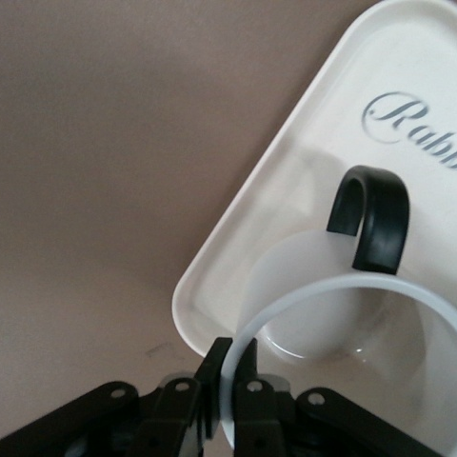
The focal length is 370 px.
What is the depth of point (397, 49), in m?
0.174
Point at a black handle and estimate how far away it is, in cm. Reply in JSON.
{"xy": [371, 192], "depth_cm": 12.5}
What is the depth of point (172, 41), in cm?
18.9
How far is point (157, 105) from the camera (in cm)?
19.8
